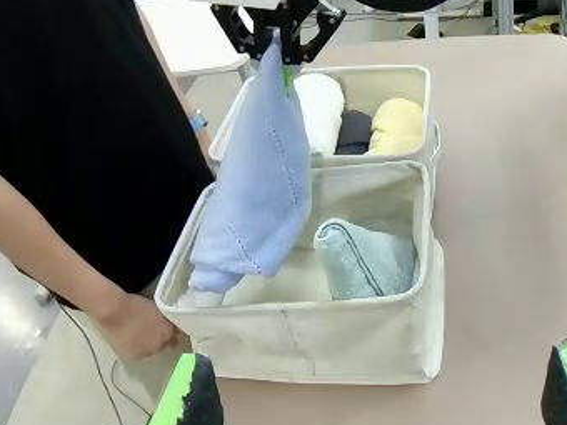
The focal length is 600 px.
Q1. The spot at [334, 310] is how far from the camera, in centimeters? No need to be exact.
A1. about 55 centimeters

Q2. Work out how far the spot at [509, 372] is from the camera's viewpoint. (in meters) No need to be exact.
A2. about 0.59 meters

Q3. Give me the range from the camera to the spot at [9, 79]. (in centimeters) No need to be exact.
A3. about 63 centimeters

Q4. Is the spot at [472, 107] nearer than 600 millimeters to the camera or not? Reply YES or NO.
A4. NO

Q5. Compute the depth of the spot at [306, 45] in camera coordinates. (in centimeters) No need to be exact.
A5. about 57 centimeters

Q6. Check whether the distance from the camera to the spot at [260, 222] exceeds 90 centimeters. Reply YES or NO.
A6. NO

